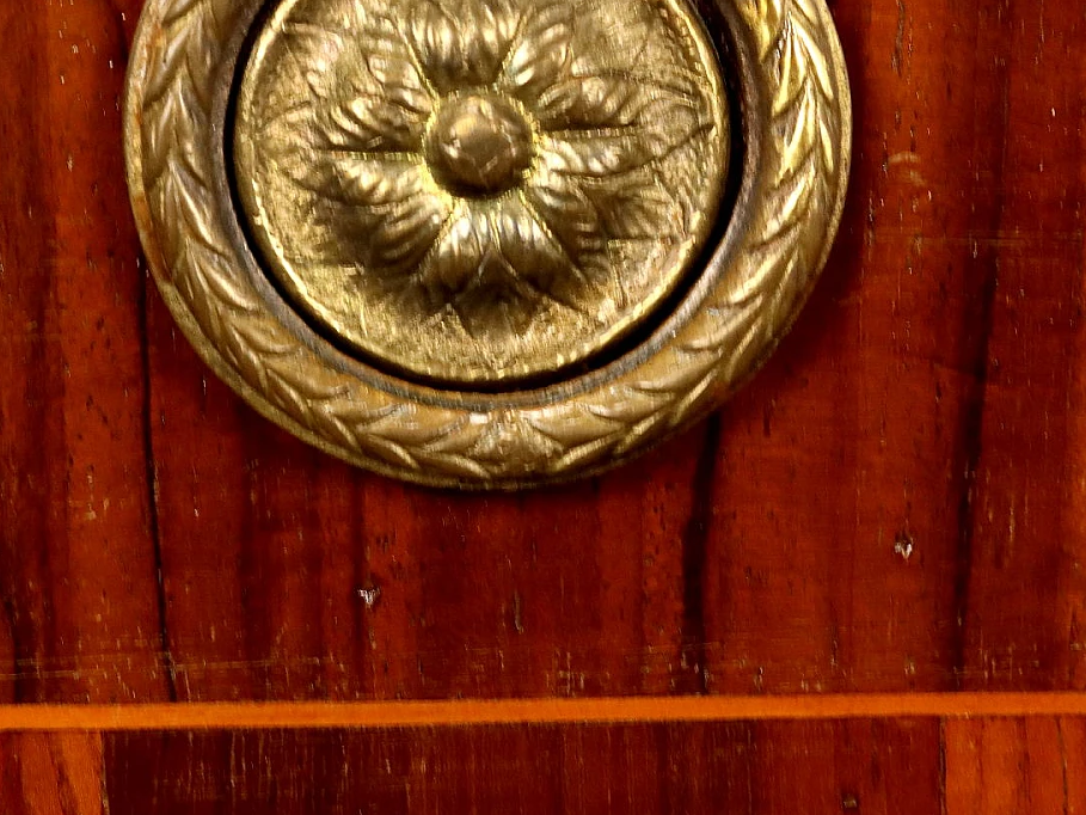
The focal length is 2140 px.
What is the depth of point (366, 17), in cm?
17.8
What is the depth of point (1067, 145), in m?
0.18
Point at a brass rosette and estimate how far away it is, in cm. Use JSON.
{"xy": [485, 132], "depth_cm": 17.5}
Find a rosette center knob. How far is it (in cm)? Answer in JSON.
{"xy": [479, 143], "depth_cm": 17.5}
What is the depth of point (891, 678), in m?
0.18
